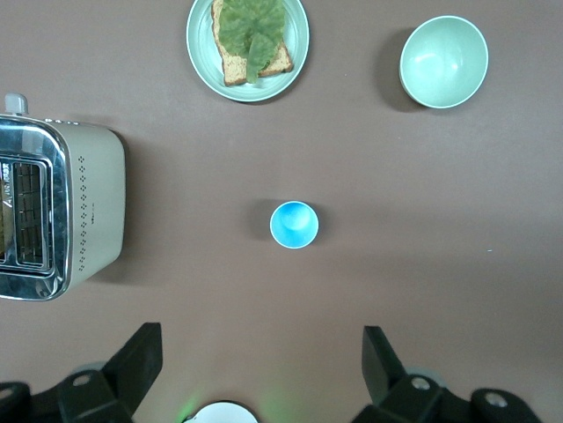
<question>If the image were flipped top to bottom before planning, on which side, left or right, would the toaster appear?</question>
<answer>left</answer>
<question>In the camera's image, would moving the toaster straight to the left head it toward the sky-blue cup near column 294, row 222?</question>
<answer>no</answer>
